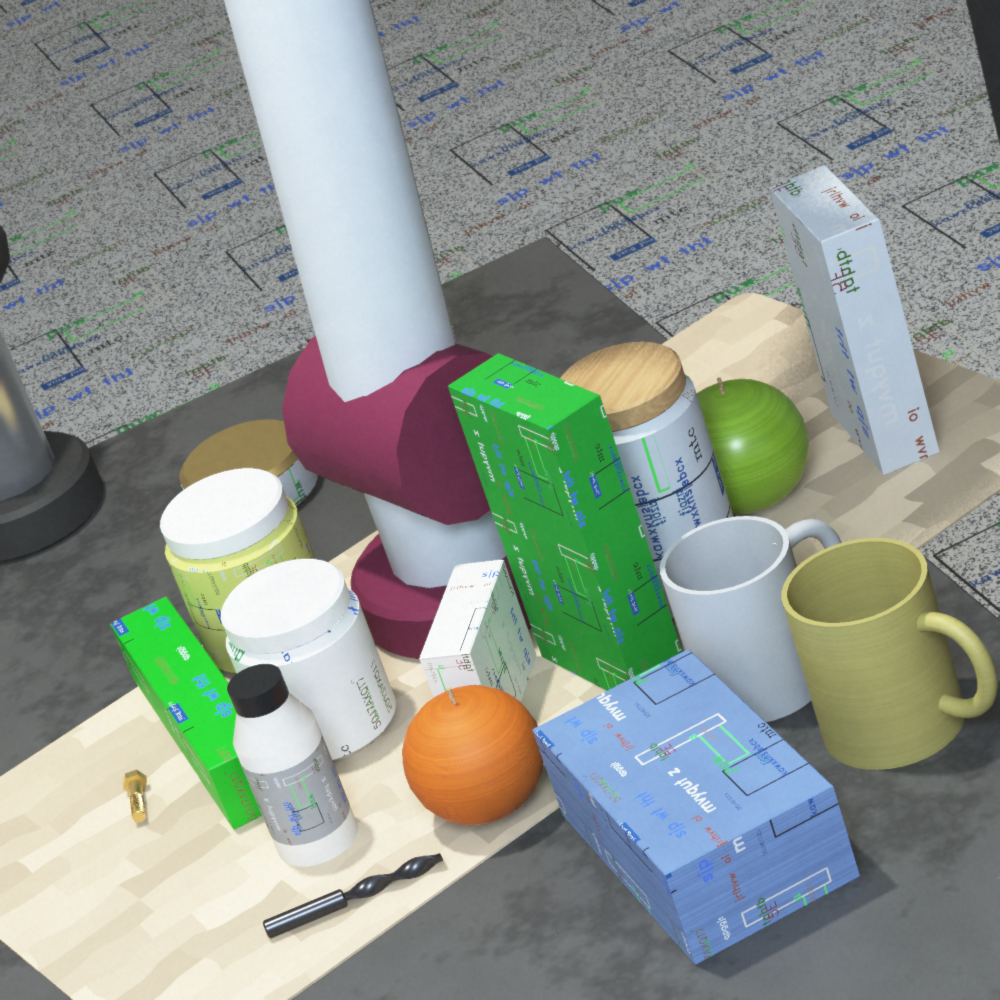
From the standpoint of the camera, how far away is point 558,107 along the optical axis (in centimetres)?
392.1

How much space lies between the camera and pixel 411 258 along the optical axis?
69.99 inches

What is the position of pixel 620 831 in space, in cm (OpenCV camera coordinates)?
(5.9, 16.4, 159.9)

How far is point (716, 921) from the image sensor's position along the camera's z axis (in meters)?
1.576

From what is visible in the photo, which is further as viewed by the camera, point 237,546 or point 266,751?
point 237,546

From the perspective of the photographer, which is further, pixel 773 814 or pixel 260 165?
pixel 260 165

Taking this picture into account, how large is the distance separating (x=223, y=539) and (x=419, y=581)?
0.116 m

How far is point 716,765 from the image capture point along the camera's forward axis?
63.46 inches

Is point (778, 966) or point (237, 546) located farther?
point (237, 546)

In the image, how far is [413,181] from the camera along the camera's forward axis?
1776 millimetres

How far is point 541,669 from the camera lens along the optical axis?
1.831 m

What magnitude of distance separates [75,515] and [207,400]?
154 mm

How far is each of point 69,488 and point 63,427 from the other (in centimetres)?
149.9

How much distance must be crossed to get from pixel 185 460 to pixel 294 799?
494mm

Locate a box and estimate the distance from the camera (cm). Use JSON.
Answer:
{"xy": [696, 805], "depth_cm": 158.9}

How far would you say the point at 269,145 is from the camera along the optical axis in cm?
175.3

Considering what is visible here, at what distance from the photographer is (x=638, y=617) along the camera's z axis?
68.97 inches

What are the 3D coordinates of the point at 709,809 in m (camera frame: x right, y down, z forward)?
(0.102, 0.151, 1.584)
